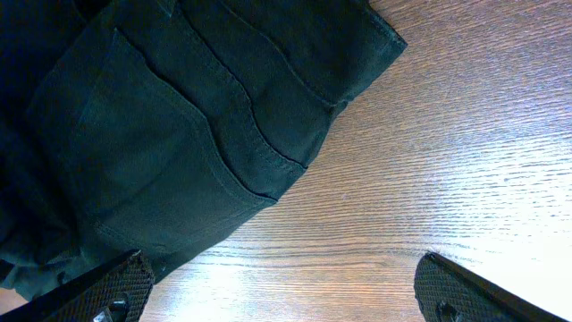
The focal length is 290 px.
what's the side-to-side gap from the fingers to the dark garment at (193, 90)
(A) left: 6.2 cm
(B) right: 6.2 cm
A
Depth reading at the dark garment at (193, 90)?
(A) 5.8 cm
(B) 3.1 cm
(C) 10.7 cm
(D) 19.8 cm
D
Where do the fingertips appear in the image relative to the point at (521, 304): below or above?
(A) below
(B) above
B
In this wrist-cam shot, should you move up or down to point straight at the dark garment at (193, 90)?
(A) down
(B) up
B
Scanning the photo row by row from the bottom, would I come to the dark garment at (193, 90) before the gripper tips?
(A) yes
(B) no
B
